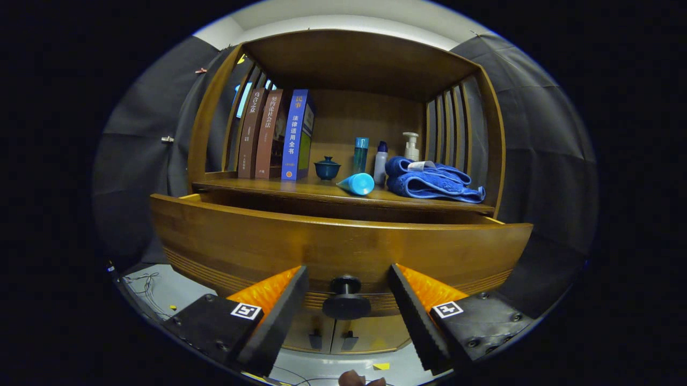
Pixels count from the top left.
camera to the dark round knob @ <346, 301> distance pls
From the viewpoint of this photo, the dark round knob @ <346, 301> is 11.3 cm away.
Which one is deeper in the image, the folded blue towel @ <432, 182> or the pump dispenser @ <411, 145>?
Of the pump dispenser @ <411, 145> and the folded blue towel @ <432, 182>, the more remote from the camera is the pump dispenser.
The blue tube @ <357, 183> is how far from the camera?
Seen from the camera, the blue tube @ <357, 183> lies at a depth of 20.8 cm.
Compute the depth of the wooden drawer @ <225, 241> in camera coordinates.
The photo places the wooden drawer @ <225, 241> at a depth of 13.2 cm.
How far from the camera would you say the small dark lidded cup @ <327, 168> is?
The photo places the small dark lidded cup @ <327, 168> at a depth of 39.5 cm.
